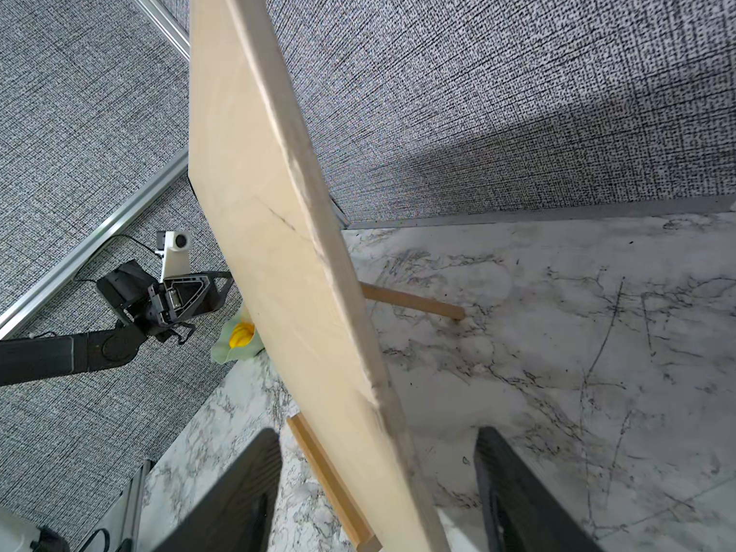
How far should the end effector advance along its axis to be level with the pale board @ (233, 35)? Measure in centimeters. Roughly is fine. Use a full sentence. The approach-axis offset between the TCP and the pale board @ (233, 35) is 3 cm.
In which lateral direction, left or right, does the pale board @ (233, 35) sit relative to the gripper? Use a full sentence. Relative to the gripper, the pale board @ (233, 35) is on the left.
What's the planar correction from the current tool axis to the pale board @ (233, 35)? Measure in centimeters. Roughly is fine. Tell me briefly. The gripper should go 4 cm left and 10 cm up.
